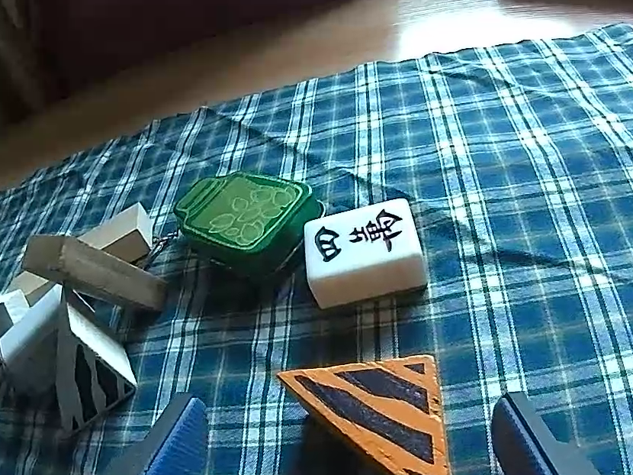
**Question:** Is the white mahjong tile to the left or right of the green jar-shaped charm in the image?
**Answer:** Right

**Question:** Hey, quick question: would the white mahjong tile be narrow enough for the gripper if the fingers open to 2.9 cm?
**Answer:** No

